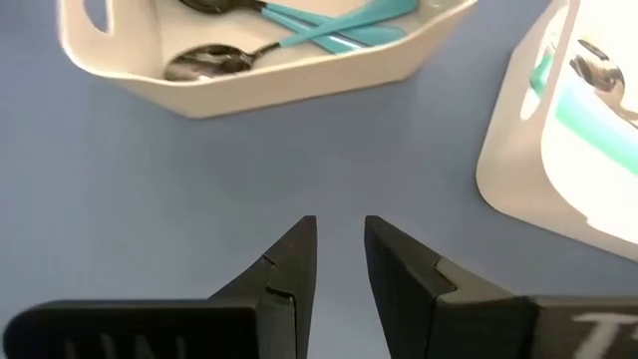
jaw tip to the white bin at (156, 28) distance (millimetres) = 211
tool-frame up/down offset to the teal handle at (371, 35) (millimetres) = 69 up
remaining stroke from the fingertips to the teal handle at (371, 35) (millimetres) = 141
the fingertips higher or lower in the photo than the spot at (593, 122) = lower
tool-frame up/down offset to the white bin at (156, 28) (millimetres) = 75 up
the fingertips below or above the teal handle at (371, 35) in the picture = below
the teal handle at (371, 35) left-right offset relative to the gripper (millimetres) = 24 right
